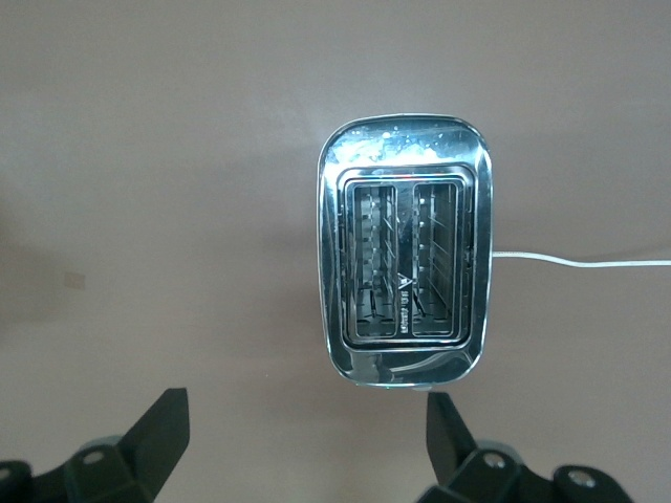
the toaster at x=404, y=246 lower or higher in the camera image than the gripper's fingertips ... higher
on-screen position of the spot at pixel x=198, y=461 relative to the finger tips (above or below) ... below
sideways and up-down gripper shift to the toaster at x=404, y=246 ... 7.2 cm to the right, 4.2 cm up
